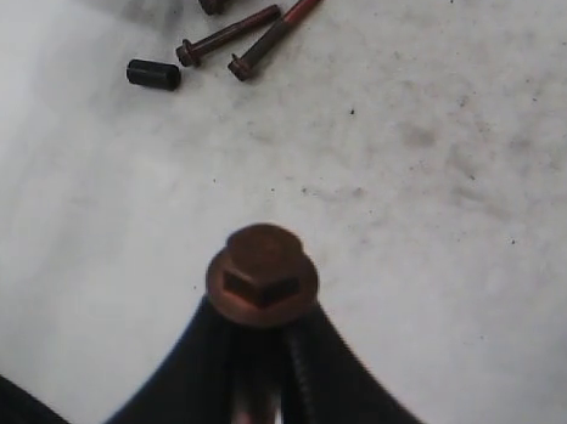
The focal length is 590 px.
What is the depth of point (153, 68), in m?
0.399
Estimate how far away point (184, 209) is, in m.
0.387
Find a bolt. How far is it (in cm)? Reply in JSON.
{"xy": [263, 273], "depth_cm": 10.1}
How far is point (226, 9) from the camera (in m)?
0.404
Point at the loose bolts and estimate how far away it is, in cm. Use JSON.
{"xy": [237, 34], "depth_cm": 39.1}
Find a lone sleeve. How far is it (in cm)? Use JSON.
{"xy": [152, 75], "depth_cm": 39.9}
